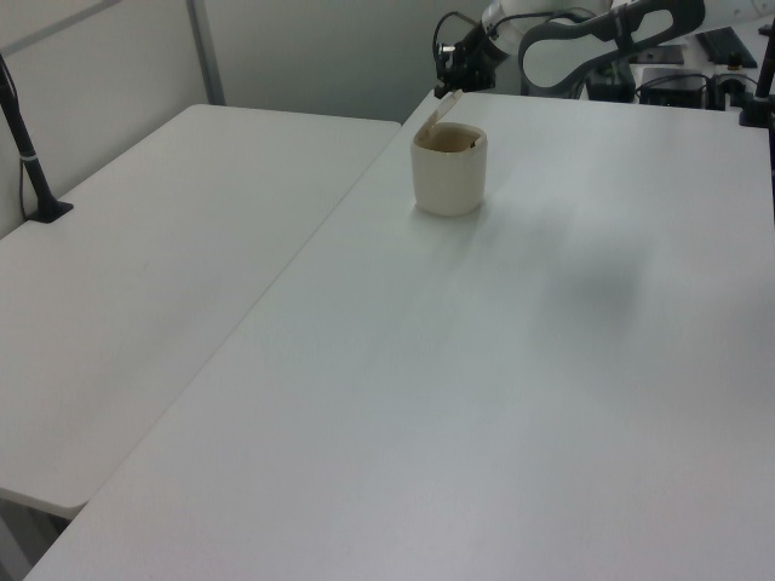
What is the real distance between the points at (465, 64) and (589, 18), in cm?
23.6
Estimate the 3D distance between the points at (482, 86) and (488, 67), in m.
0.08
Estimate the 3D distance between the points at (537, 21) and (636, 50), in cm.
19.3
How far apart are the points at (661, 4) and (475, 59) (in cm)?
33.9
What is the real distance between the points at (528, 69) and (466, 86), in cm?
25.1
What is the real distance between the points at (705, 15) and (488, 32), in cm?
33.7
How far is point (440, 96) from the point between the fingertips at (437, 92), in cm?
1.3
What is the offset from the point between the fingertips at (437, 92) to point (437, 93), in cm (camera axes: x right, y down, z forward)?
-0.1, 0.6, -1.4
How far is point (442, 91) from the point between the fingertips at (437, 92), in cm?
2.3
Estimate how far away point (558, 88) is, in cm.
105.4
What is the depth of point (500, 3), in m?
1.13
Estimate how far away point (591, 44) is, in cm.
99.5
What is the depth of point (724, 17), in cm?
93.3
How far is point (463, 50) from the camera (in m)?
1.22
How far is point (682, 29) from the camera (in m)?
0.94
